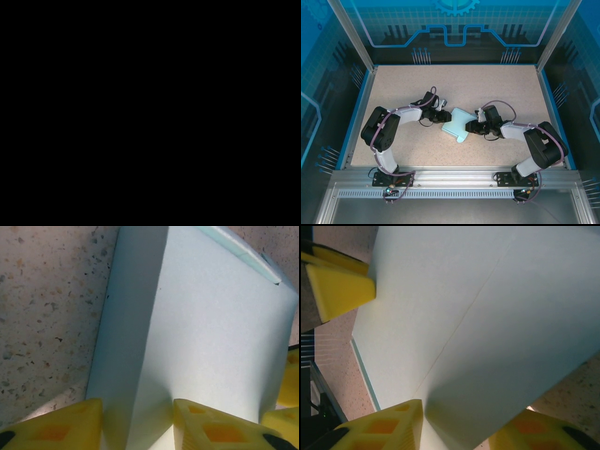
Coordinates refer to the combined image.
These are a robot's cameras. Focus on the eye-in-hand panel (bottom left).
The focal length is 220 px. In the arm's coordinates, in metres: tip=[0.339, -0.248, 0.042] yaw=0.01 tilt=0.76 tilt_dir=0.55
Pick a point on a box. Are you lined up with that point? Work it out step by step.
Box: pixel (196, 318)
Going straight down, the gripper lands at: (137, 409)
Gap right in the image ≈ 0.026 m
Gap up in the image ≈ 0.038 m
Image right, in the arm's axes = (cos(yaw), sin(yaw)) = (cos(0.01), sin(0.01)) = (1.000, 0.010)
Image up, in the arm's axes = (-sin(yaw), cos(yaw)) = (-0.010, 1.000)
Move = gap right · image right + gap up · image up = 0.026 · (1.000, 0.010) + 0.038 · (-0.010, 1.000) = (0.026, 0.038) m
Target = tip + move = (0.339, -0.248) + (0.026, 0.038) = (0.365, -0.210) m
Distance to move = √(0.026² + 0.038²) = 0.046 m
Lined up (within 0.02 m)? 0.046 ≥ 0.02, so no
